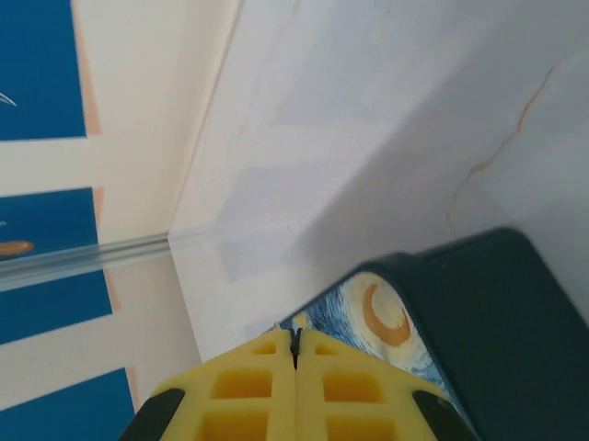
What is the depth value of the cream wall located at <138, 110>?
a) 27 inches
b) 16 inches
b) 16 inches
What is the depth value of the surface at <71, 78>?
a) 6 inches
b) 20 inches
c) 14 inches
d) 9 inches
c) 14 inches
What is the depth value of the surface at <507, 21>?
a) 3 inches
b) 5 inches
b) 5 inches
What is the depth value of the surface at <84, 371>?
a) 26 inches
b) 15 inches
a) 26 inches
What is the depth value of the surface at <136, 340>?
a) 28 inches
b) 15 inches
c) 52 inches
a) 28 inches
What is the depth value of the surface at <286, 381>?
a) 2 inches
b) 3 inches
b) 3 inches
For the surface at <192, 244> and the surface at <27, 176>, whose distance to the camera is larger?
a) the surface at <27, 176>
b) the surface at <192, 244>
b) the surface at <192, 244>
